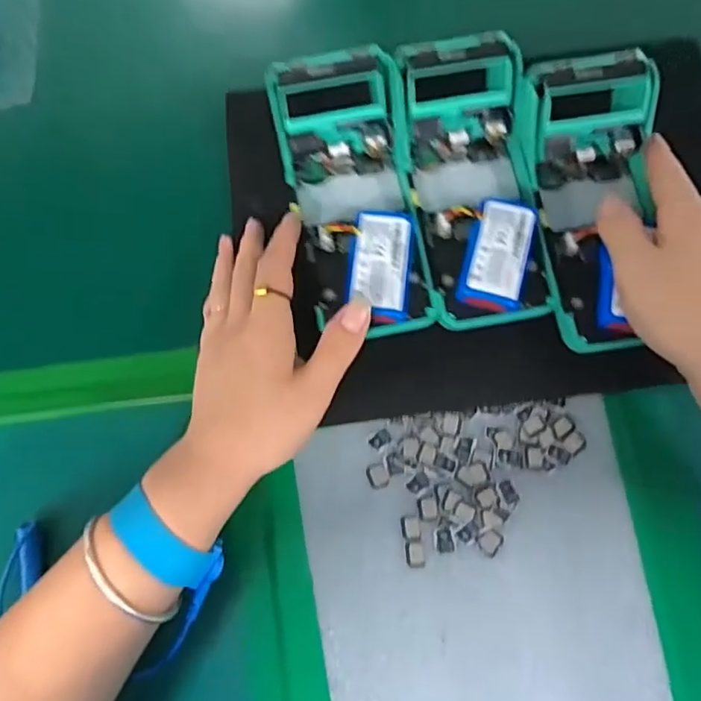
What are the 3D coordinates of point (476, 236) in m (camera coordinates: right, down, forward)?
(0.075, -0.068, 0.329)

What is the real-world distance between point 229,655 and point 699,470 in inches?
12.02

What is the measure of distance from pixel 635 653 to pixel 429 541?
0.129m

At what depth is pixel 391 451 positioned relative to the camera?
0.347 metres

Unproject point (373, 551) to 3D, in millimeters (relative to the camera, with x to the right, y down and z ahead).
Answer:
(14, 121, 332)

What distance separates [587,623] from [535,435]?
4.32 inches

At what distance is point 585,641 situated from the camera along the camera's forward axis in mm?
315

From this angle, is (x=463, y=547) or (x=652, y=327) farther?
(x=463, y=547)

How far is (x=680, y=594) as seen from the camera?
0.323 metres

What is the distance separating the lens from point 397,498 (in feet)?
1.112

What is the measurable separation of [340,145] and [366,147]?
18 millimetres

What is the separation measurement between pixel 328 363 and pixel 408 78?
17.7 centimetres

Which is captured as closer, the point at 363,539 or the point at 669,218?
the point at 669,218

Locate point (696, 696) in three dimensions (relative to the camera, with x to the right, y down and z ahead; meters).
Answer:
(0.192, 0.192, 0.307)

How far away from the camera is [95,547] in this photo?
270 mm

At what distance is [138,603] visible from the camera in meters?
0.272

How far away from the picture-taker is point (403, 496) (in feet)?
1.113

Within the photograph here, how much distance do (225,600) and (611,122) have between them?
1.197 feet

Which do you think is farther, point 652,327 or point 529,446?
point 529,446

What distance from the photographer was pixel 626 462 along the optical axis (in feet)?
1.130

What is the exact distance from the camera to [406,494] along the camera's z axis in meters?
0.339
